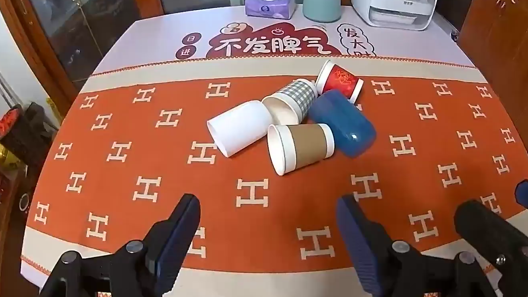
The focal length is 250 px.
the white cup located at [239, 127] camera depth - 37 centimetres
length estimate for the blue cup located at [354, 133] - 11 centimetres
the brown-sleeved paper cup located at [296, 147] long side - 10 centimetres
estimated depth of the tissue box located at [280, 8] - 65 centimetres
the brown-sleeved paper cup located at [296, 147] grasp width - 6 centimetres
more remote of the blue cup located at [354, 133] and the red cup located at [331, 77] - the red cup
